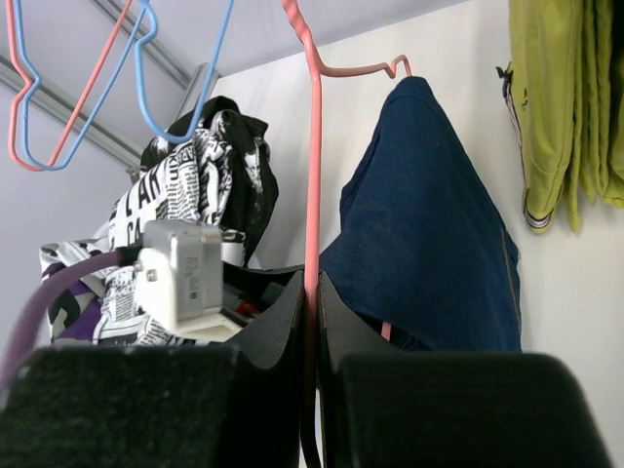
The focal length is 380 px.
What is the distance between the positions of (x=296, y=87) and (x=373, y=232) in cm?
54.6

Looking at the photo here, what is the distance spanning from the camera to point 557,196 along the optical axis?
0.312m

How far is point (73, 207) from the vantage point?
0.704m

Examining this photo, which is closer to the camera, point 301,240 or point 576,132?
point 576,132

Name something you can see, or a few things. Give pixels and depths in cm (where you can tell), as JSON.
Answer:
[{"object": "yellow trousers", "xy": [561, 107], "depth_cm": 21.7}, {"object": "pink hanger", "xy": [314, 146]}]

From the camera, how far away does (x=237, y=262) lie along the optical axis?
1.228 ft

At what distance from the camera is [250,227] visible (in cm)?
41.4

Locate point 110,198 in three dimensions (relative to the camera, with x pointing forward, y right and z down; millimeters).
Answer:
(762, -414, -77)

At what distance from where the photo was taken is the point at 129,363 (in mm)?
34

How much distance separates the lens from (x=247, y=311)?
0.704 feet

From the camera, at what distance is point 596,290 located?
1.065ft

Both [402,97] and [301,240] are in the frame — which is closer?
[402,97]

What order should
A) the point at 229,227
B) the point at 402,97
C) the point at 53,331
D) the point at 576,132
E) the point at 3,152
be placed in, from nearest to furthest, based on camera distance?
the point at 576,132 < the point at 402,97 < the point at 229,227 < the point at 53,331 < the point at 3,152

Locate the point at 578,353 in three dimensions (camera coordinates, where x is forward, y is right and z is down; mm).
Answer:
(311, 217, 97)

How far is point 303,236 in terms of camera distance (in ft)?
1.716

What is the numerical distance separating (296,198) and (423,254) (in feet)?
1.157

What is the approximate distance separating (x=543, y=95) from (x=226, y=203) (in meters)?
0.288

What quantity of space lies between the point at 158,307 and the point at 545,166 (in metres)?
0.268
